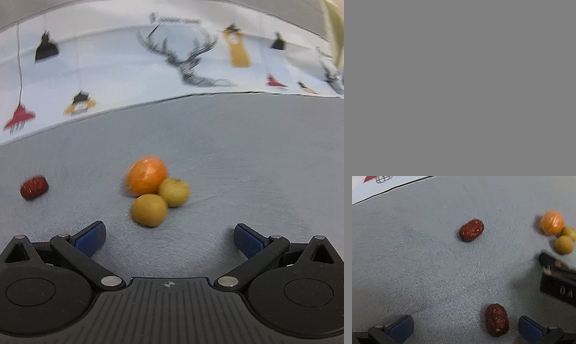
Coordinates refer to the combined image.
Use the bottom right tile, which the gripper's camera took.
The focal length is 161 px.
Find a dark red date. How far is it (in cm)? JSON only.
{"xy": [496, 320], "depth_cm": 14.1}
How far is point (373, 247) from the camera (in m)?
0.174
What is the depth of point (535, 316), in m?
0.158
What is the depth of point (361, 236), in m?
0.178
